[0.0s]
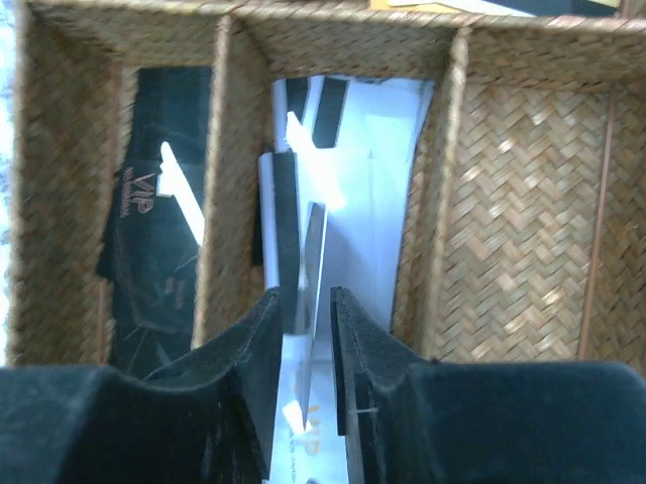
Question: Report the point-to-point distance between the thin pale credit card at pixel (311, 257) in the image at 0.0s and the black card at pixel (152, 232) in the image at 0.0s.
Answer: 8.4 centimetres

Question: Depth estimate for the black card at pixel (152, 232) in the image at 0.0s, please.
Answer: 20.4 centimetres

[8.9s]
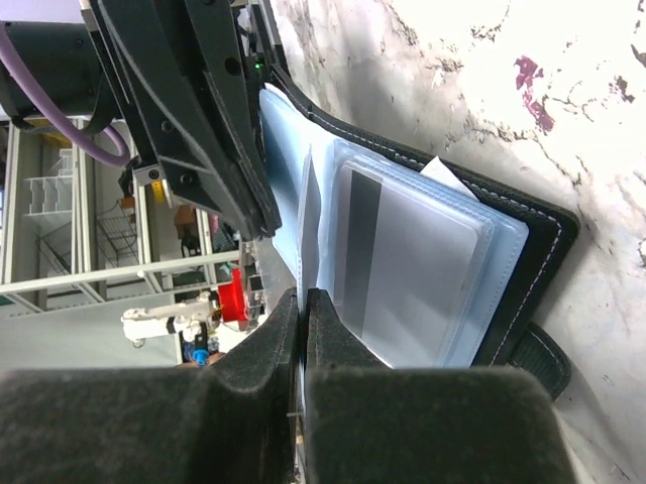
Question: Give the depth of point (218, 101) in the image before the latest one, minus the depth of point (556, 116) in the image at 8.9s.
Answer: 3.5 centimetres

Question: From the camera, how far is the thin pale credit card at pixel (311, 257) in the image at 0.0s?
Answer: 19.5 centimetres

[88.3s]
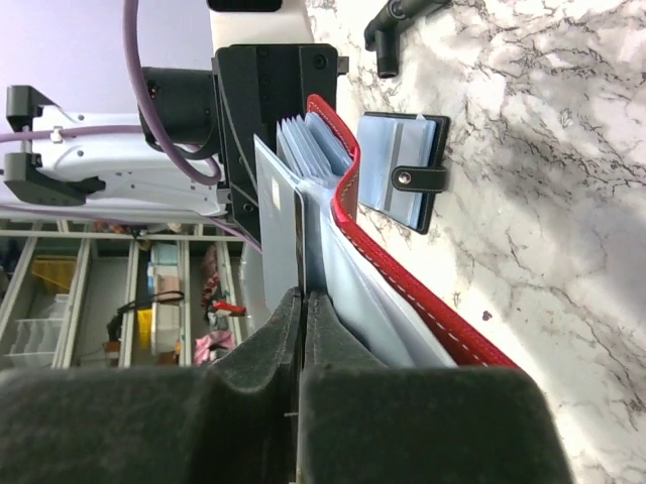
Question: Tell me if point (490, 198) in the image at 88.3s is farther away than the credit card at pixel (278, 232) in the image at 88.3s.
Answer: Yes

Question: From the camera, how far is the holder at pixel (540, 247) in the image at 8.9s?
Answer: 10.6 centimetres

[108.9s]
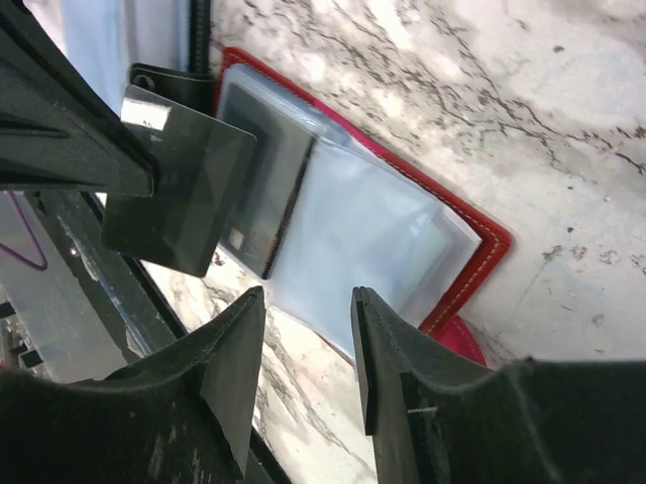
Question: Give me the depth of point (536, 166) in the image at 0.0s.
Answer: 18.7 centimetres

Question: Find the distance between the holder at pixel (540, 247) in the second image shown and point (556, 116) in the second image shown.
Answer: 3.7 centimetres

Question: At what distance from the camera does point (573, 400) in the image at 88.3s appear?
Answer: 22.6 centimetres

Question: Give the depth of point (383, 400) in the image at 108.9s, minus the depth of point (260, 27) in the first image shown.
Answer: -7.6 centimetres

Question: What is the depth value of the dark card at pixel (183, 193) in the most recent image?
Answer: 17.6 centimetres

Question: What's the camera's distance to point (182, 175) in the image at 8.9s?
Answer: 21.5 centimetres

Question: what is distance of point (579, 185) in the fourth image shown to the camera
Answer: 12.1 centimetres

